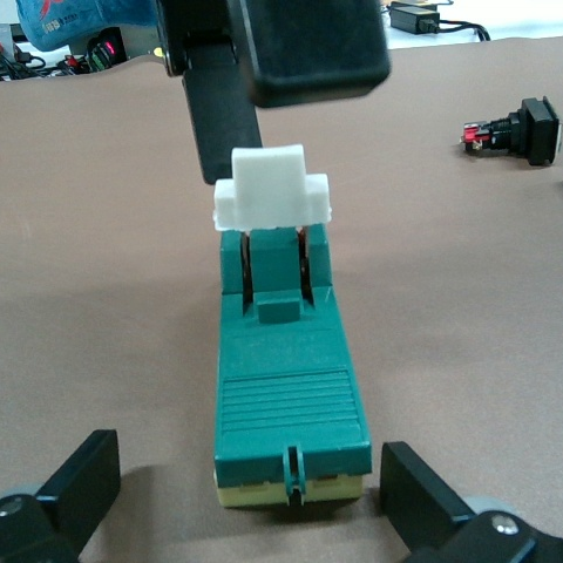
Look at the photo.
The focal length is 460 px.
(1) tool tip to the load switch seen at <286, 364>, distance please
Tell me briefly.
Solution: The load switch seen at <286, 364> sits 4.4 cm from the gripper's fingertips.
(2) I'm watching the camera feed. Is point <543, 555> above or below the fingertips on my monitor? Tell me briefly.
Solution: In the image, point <543, 555> is below the fingertips.
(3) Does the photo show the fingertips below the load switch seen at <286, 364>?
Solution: Yes.
